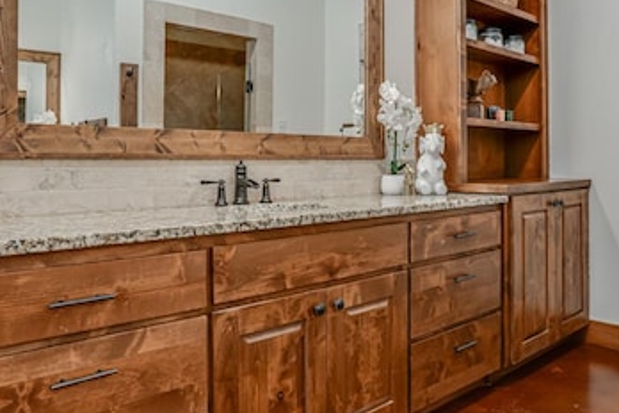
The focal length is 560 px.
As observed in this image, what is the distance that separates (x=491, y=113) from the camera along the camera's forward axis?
2892 millimetres

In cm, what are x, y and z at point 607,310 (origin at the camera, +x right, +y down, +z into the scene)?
(161, 57, 289)

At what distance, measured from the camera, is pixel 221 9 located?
82.9 inches

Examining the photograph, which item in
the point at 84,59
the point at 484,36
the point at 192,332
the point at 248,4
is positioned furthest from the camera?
the point at 484,36

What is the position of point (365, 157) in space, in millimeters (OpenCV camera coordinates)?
(262, -225, 2531)

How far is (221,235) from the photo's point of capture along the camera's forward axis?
1.52 metres

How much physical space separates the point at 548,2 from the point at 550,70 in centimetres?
39

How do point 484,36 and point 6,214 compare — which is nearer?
point 6,214

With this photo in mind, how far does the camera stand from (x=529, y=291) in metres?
2.51

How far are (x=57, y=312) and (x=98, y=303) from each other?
8cm

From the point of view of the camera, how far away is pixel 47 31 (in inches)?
68.7

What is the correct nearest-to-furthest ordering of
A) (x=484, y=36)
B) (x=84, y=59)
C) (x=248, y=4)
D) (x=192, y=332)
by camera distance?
(x=192, y=332), (x=84, y=59), (x=248, y=4), (x=484, y=36)

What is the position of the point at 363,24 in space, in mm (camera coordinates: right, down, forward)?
(252, -835, 2504)

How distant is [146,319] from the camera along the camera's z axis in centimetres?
143

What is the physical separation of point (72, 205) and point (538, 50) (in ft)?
8.13

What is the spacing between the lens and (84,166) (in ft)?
6.03

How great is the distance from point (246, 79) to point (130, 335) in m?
1.11

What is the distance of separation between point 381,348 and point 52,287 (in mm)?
1042

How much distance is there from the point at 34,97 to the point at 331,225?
93cm

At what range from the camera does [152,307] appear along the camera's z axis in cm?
143

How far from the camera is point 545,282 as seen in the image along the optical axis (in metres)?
2.60

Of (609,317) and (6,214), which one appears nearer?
(6,214)
